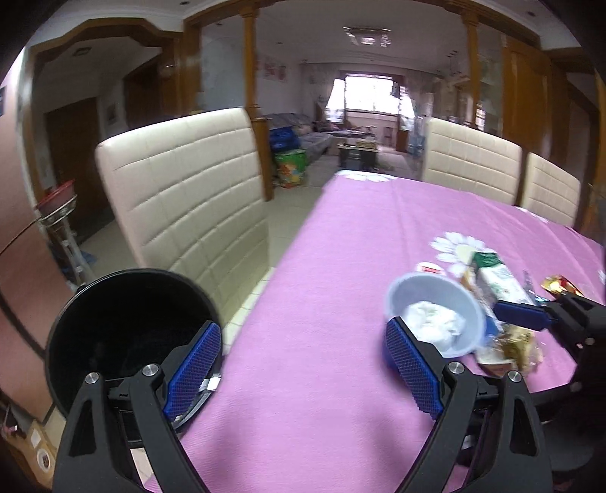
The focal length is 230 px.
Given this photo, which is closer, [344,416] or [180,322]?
[344,416]

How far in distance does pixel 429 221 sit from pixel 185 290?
15.92 inches

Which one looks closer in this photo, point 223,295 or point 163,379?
point 163,379

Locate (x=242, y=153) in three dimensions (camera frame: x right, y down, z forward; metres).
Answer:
(-0.147, -0.253, 0.510)

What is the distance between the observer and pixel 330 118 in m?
5.061

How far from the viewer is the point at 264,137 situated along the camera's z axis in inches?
80.28

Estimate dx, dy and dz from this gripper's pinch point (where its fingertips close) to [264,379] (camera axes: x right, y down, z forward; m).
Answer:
(-0.030, 0.060, 0.034)

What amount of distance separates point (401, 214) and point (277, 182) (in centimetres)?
256.1

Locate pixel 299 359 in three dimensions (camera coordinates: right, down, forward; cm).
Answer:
(-0.3, 8.4, 18.0)

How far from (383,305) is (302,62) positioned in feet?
20.138

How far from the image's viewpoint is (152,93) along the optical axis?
2.120 m

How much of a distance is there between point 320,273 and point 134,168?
319mm

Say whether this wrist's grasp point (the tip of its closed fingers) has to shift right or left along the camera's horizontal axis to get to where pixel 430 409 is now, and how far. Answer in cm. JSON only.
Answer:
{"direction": "right", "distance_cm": 4.4}

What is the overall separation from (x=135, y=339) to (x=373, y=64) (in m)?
6.207

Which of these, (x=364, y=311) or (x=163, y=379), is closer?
(x=163, y=379)

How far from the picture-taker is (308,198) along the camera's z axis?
8.130 ft

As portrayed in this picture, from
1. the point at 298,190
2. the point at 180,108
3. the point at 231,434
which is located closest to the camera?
the point at 231,434

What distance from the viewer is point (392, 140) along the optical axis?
4.958 m

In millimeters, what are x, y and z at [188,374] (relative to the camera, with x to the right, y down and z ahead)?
(-45, 45, 75)

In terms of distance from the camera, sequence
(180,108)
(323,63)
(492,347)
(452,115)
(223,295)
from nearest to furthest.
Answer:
1. (492,347)
2. (223,295)
3. (180,108)
4. (452,115)
5. (323,63)

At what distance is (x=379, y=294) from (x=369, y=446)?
0.511 feet

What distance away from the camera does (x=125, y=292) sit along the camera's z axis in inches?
9.45

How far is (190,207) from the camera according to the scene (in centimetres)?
40.1

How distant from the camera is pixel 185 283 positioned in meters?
0.247

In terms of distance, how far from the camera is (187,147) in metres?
0.369

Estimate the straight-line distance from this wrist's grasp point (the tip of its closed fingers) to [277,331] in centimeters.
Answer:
8.4

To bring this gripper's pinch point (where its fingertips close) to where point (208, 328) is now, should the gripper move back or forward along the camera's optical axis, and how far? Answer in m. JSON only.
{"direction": "back", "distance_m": 0.028}
